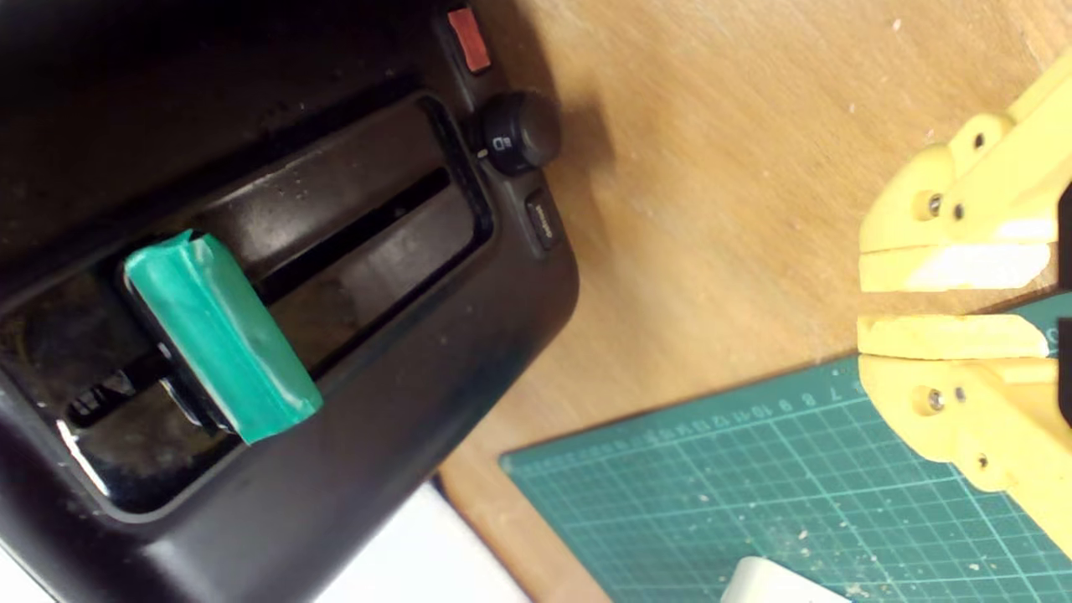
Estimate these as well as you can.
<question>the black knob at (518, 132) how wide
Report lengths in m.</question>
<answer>0.04</answer>
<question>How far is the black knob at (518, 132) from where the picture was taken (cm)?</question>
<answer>27</answer>
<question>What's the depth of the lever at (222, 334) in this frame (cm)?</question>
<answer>17</answer>
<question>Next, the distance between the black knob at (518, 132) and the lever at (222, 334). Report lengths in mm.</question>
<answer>157</answer>
